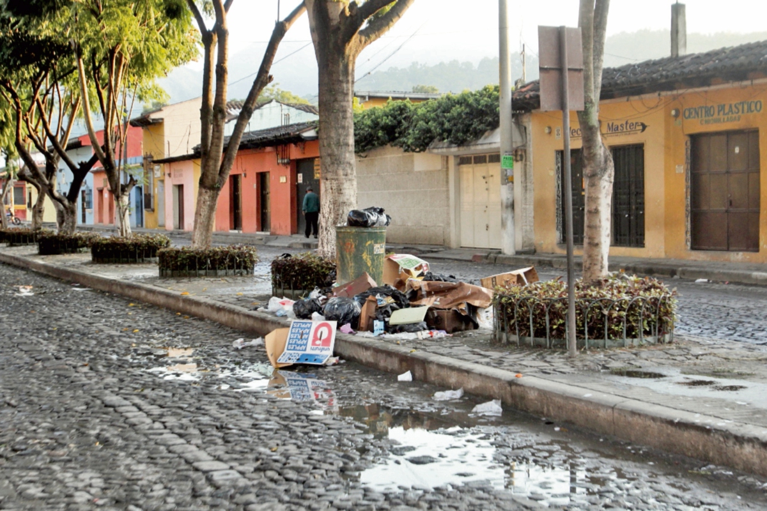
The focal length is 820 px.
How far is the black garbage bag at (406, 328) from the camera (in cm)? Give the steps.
Edge pixels: (384, 327), (427, 326)
Actual span ≈ 37.5 cm
Span in pixels = √((427 − 384)² + (327 − 326)²) = 43 px
Distance = focal length × actual span / span in pixels = 820 × 37.5 / 43 = 715.1 cm
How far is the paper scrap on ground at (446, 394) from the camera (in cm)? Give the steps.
Edge pixels: (433, 397), (463, 393)
Actual span ≈ 21.2 cm
Span in pixels = √((463 − 433)² + (397 − 393)²) = 30 px
Distance = focal length × actual span / span in pixels = 820 × 21.2 / 30 = 579.5 cm
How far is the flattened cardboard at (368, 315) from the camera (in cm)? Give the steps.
Edge pixels: (372, 295), (364, 331)
Actual span ≈ 33.4 cm
Span in pixels = √((372 − 364)² + (331 − 295)²) = 37 px
Distance = focal length × actual span / span in pixels = 820 × 33.4 / 37 = 740.2 cm
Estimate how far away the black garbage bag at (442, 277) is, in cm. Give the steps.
Edge pixels: (422, 278), (458, 280)
Actual span ≈ 36.3 cm
Span in pixels = √((458 − 422)² + (280 − 278)²) = 36 px
Distance = focal length × actual span / span in pixels = 820 × 36.3 / 36 = 826.8 cm
